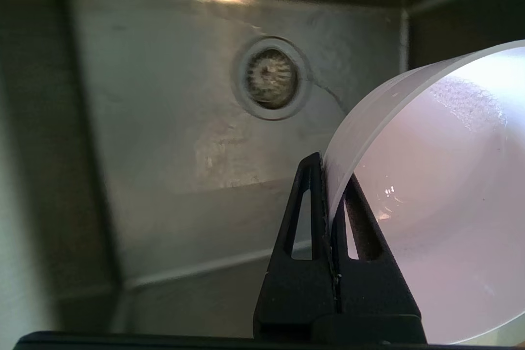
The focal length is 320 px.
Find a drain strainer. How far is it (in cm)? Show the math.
Location: (271, 74)
Opposite edges: (268, 119), (275, 37)
Size in the image = sqrt((275 - 268)^2 + (119 - 37)^2) = 82 px
Real size: about 12.0 cm
Depth = focal length * real size / size in the image = 320 * 12.0 / 82 = 46.8 cm
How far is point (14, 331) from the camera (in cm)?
19.8
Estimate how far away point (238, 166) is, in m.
0.47
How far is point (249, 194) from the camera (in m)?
0.48
